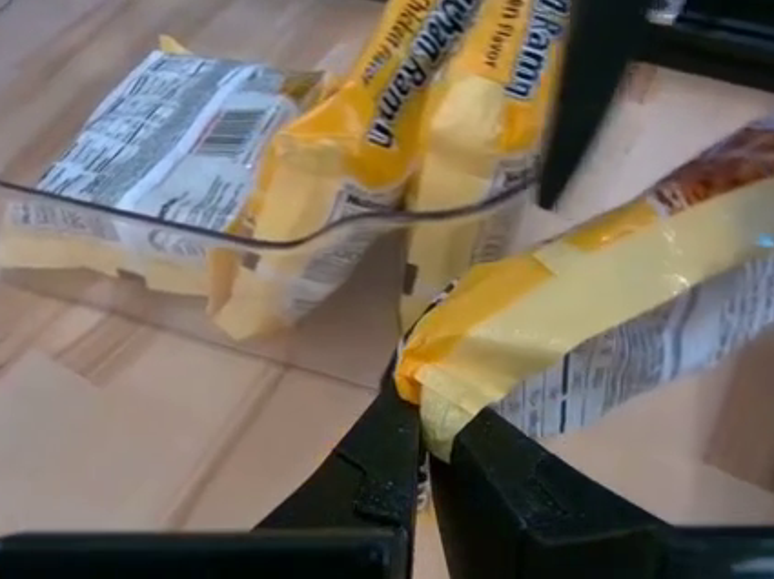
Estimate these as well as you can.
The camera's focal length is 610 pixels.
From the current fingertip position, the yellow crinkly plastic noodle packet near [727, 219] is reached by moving 1.8 inches right, 1.4 inches up and 0.0 inches back.
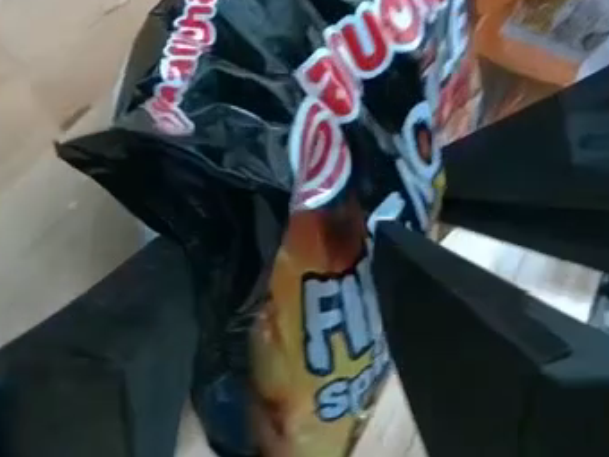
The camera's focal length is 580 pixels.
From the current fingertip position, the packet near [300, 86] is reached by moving 0.0 inches right, 1.2 inches up and 0.1 inches forward.
